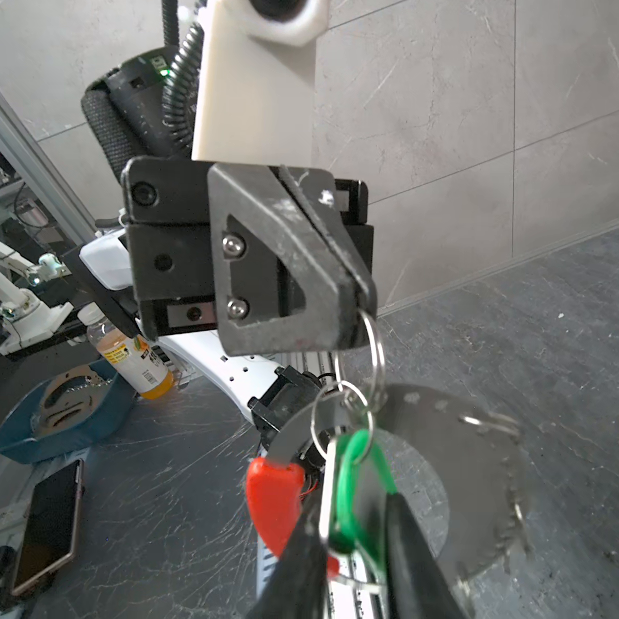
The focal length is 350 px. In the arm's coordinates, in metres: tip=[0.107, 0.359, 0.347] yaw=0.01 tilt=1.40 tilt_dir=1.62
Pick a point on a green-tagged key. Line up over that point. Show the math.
Green-tagged key: pixel (359, 483)
Going straight down, the gripper lands: below the picture
Gap right in the picture ≈ 0.005 m
Gap up in the picture ≈ -0.002 m
Picture right, in the arm's axes = (cos(yaw), sin(yaw)) = (cos(0.01), sin(0.01)) = (1.000, 0.010)
Picture up, in the arm's axes = (-sin(yaw), cos(yaw)) = (-0.010, 1.000)
Move = gap right × picture right + gap up × picture up = 0.005 × (1.000, 0.010) + (-0.002) × (-0.010, 1.000) = (0.005, -0.002) m
Target = tip + move = (0.107, 0.359) + (0.005, -0.002) = (0.112, 0.357) m
Length of the move = √(0.005² + (-0.002)²) = 0.005 m
Already lined up (within 0.02 m)? 0.005 < 0.02, so yes
